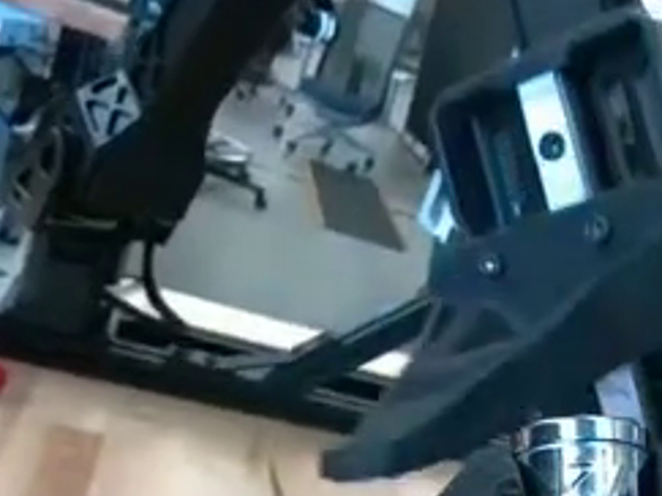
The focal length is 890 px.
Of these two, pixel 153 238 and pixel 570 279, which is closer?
pixel 570 279

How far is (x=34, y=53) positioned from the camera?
8.779ft

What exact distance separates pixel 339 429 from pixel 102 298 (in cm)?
17.1

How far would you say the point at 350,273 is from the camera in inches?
136.09

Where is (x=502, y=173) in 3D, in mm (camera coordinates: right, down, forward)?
(38, -17, 195)

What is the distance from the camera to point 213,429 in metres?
0.562

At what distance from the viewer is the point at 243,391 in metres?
0.592

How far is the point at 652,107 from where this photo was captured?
0.560ft

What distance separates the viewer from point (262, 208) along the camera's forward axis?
3874 mm

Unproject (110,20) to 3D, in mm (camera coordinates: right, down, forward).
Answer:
(-436, -462, 2001)

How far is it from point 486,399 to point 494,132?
0.080 meters

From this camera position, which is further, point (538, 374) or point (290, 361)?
point (290, 361)

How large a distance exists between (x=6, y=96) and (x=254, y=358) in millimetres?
2157

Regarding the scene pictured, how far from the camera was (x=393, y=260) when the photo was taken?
12.478ft

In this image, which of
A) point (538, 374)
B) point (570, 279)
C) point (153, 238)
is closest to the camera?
point (538, 374)

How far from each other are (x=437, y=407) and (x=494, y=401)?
0.034 ft

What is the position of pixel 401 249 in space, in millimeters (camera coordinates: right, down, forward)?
(327, 9, 3988)

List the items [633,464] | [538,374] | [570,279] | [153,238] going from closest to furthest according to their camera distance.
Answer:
[633,464] < [538,374] < [570,279] < [153,238]

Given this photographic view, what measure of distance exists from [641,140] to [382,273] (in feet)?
11.244

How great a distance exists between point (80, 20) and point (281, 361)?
155.6 cm

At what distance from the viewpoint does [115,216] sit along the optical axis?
553 millimetres

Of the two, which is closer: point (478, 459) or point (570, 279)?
point (478, 459)

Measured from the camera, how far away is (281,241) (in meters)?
3.563
